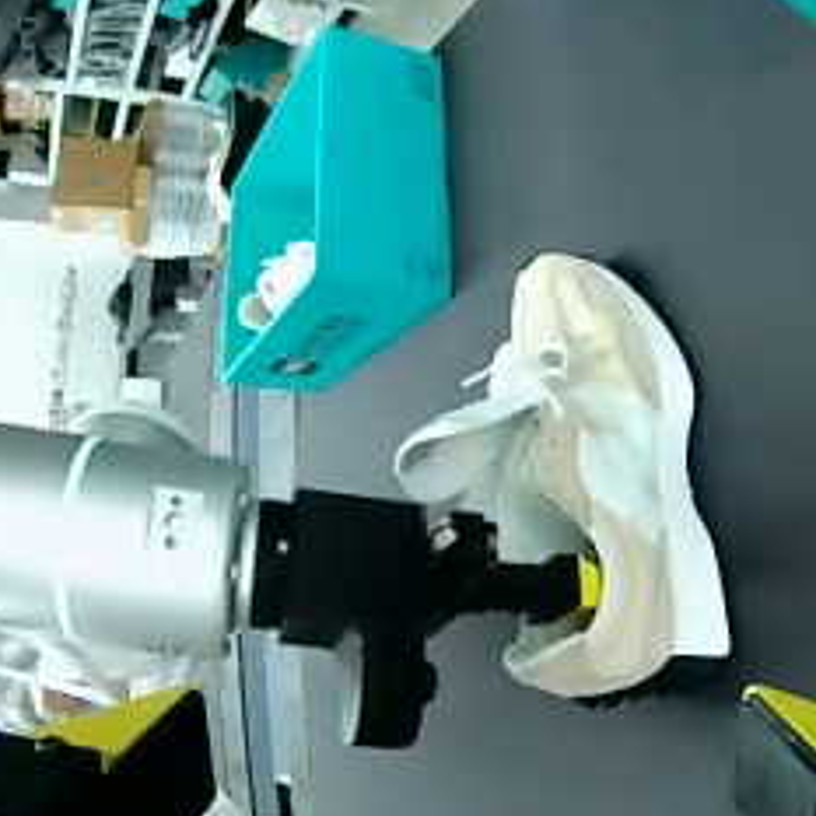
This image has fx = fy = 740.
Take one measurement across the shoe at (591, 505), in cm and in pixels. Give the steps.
Physical span ≈ 21.4 cm
Opposite edges: (498, 343), (679, 659)
Apparent span = √((679 − 498)² + (659 − 343)²) = 364 px
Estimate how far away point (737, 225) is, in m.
0.40
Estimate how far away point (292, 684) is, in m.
1.05
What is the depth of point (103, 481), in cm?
28.4
